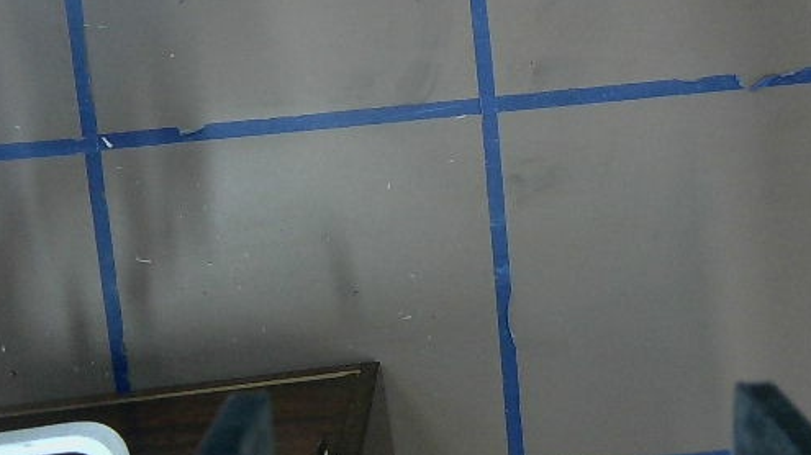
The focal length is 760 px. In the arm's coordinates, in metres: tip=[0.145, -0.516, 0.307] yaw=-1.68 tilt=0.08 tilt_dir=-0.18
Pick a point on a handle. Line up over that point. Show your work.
Handle: pixel (97, 441)
Going straight down, the gripper lands at: (462, 207)
Error right in the picture ≈ -0.172 m
Error up in the picture ≈ -0.088 m
Picture right, in the arm's axes = (cos(yaw), sin(yaw)) = (cos(-1.68), sin(-1.68)) = (-0.109, -0.994)
Picture up, in the arm's axes = (-sin(yaw), cos(yaw)) = (0.994, -0.109)
Move = error right × picture right + error up × picture up = -0.172 × (-0.109, -0.994) + (-0.088) × (0.994, -0.109) = (-0.069, 0.181) m
New position = tip + move = (0.145, -0.516) + (-0.069, 0.181) = (0.076, -0.335) m
Length of the move = √((-0.069)² + 0.181²) = 0.194 m
Lined up already (within 0.02 m)? 0.194 ≥ 0.02, so no
